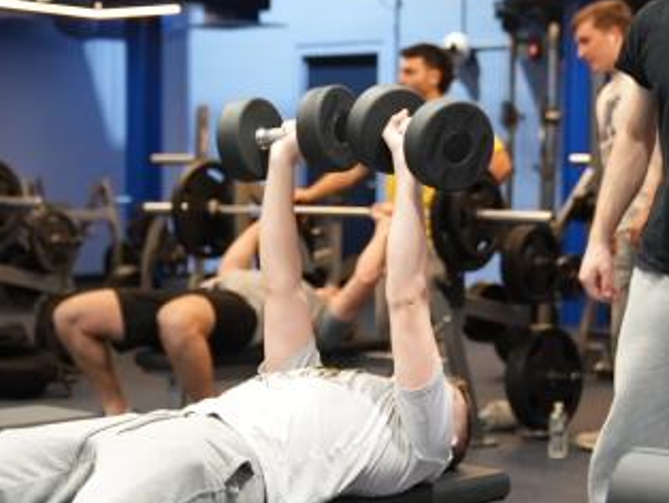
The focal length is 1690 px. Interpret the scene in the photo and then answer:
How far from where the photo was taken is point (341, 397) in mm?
2812

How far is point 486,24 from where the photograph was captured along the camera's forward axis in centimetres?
1300

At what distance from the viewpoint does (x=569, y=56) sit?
1054 centimetres

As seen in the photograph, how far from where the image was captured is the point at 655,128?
3050 millimetres

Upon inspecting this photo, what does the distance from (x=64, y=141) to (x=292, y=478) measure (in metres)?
12.0

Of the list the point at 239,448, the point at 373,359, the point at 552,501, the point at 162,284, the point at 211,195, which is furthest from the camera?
the point at 162,284

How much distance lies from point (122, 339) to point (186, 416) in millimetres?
2485

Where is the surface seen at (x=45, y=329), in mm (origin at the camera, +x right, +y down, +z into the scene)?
(-1178, 317, 6891)

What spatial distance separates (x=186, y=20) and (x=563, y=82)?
400 cm

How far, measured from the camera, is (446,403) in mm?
2840

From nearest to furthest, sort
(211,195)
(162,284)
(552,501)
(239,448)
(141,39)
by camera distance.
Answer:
1. (239,448)
2. (552,501)
3. (211,195)
4. (162,284)
5. (141,39)

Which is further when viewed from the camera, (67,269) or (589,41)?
(67,269)

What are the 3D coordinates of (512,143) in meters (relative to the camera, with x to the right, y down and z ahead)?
(1.32, -0.80, 12.63)

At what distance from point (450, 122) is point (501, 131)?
1004cm

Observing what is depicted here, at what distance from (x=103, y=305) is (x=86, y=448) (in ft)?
8.23

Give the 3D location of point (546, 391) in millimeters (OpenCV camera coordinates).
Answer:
(739, 487, 5914)

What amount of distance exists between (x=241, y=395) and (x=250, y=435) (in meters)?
0.12

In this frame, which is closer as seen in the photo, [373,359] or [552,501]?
[552,501]

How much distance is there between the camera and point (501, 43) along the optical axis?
506 inches

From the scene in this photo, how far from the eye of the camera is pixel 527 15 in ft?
40.1

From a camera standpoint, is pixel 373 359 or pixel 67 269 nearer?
pixel 373 359

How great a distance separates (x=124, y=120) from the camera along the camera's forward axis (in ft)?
46.2

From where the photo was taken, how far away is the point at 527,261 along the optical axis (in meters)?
6.08
